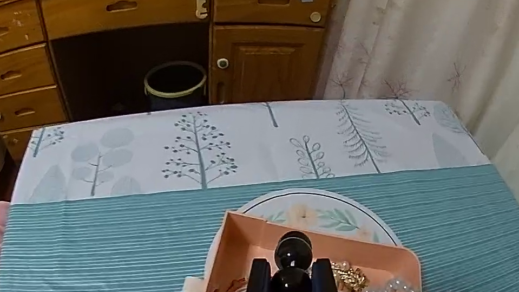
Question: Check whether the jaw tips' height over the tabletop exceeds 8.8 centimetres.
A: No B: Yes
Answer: B

